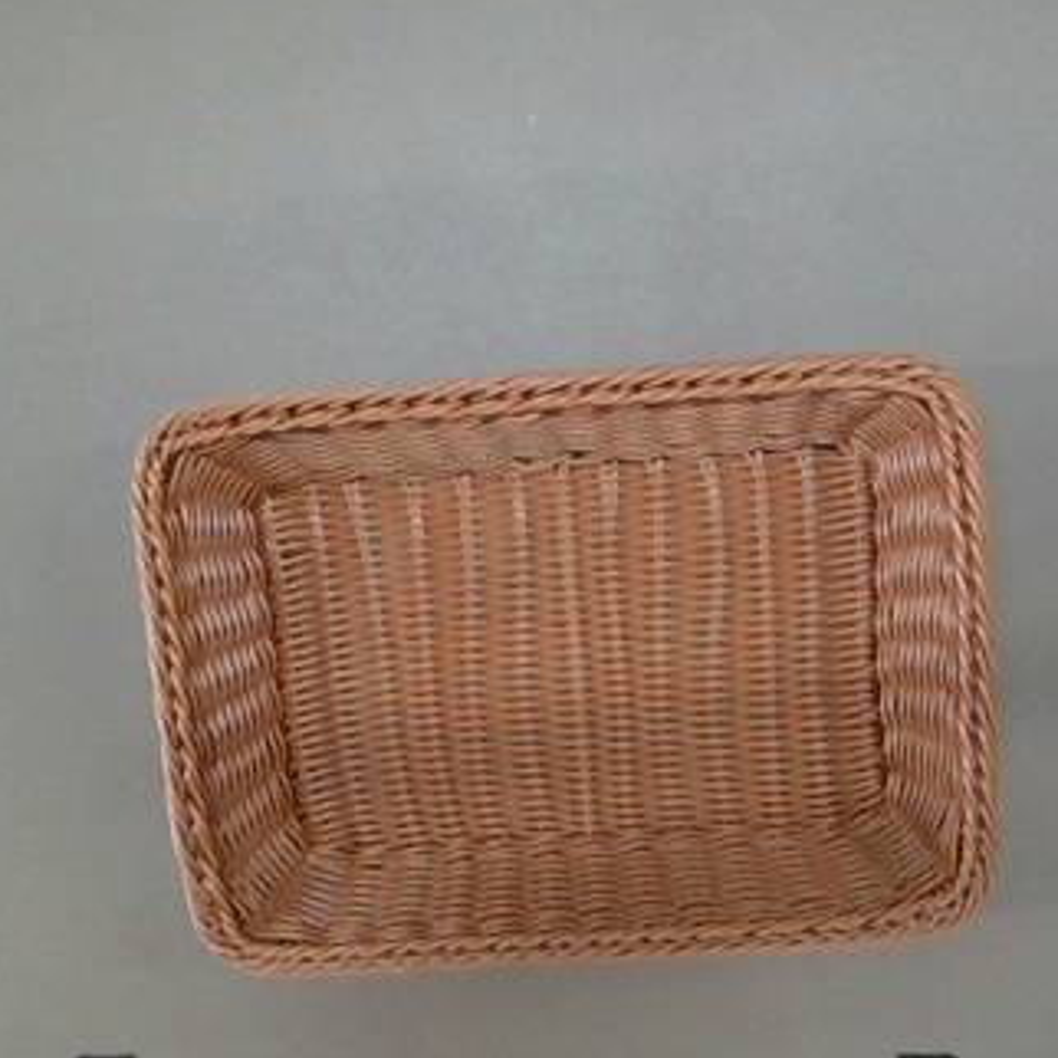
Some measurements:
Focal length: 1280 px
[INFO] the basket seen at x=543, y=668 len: 34 cm
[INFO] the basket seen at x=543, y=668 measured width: 24 cm
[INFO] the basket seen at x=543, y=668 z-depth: 58 cm
